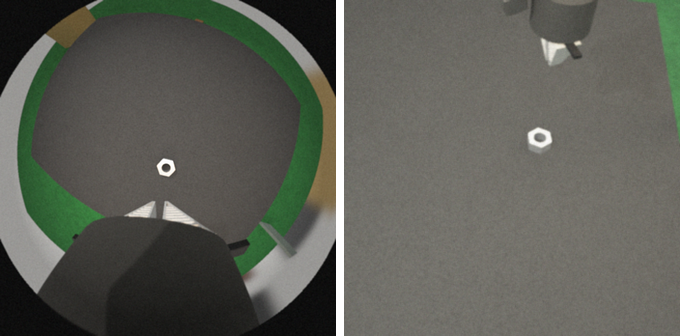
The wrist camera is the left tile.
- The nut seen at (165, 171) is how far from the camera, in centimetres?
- 28.4 cm
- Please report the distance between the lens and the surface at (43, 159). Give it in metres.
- 0.287 m
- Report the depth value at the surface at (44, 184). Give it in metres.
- 1.333 m
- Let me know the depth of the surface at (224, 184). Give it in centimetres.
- 30.6 cm
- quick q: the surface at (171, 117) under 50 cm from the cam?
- Yep
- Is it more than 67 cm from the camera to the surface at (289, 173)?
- Yep
